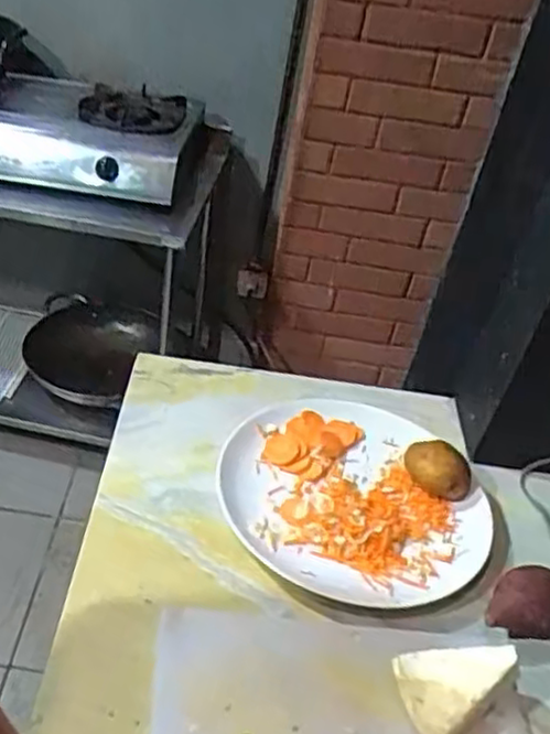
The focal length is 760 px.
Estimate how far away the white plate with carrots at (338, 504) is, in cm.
77.1
